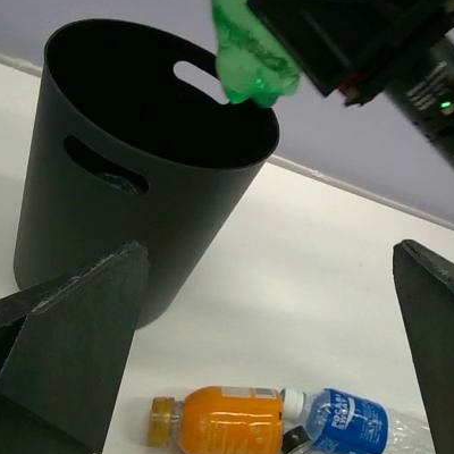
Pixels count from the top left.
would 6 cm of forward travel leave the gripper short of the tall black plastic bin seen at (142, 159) Yes
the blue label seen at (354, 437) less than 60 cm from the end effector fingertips Yes
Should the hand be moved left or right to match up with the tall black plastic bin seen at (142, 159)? Left.
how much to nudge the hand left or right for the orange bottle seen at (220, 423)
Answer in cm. 5.2 cm left or so.
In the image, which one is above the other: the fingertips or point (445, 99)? In the image, point (445, 99) is above the fingertips.
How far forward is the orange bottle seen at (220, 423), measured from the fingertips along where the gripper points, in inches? Something like 0.3 in.
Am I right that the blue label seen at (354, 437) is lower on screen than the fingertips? Yes.
